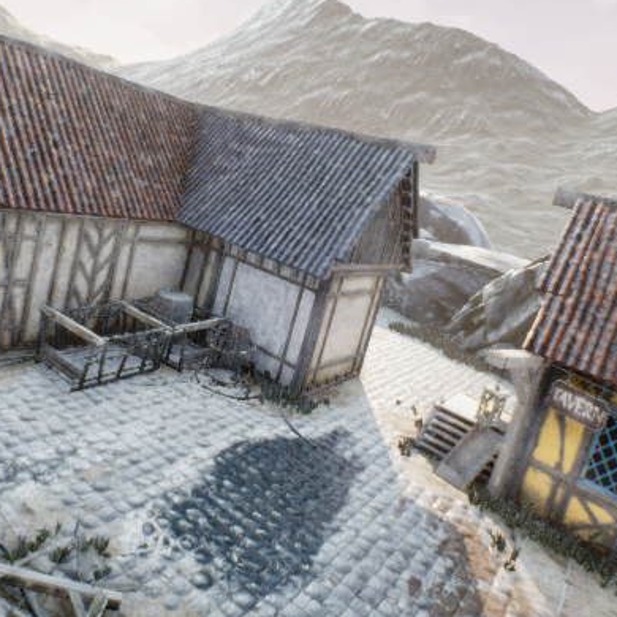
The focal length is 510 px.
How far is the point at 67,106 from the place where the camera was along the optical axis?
10.6 m

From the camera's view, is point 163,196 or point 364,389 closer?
point 163,196

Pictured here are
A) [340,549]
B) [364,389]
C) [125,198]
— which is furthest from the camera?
[364,389]

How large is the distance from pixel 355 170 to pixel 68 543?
346 inches

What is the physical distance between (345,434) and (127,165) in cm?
769

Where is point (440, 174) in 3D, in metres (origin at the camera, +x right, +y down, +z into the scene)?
(18.77, -19.39, 71.22)

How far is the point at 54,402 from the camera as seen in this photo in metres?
8.79

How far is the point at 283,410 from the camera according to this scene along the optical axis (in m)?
10.9

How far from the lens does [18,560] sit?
5739 mm

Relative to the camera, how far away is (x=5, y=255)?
29.7ft

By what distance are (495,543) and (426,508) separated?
1113 mm

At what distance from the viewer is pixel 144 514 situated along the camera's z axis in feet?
23.0

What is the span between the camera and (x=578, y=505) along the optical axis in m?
9.14

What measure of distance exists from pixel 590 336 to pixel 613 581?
11.8ft

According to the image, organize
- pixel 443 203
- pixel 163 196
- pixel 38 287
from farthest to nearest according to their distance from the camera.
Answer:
pixel 443 203 → pixel 163 196 → pixel 38 287

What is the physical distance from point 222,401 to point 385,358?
694 centimetres

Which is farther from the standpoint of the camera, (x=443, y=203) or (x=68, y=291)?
(x=443, y=203)

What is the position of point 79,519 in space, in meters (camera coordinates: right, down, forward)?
(-2.77, 2.50, 6.37)

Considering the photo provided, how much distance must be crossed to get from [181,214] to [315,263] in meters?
4.02

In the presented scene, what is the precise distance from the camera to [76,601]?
17.7 ft

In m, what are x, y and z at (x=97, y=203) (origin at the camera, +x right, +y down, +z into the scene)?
(-4.42, -2.23, 10.18)

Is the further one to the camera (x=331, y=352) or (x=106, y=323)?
(x=331, y=352)

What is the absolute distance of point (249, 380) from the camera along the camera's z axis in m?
11.8
